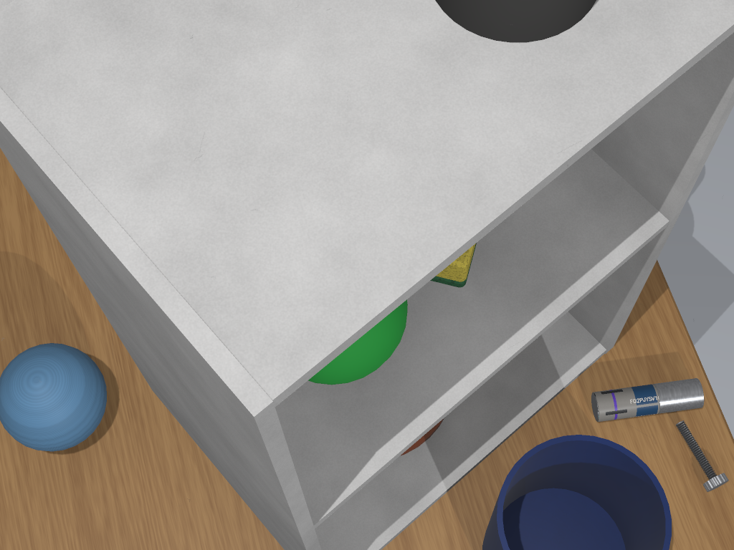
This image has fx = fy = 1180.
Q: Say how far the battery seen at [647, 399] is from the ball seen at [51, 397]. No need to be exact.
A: 35 centimetres.
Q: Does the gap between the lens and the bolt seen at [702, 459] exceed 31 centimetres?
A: Yes.
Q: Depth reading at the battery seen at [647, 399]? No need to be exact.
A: 71 centimetres.
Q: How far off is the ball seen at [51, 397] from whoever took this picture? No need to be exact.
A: 68 centimetres.
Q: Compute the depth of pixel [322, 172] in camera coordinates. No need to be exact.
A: 37 centimetres.
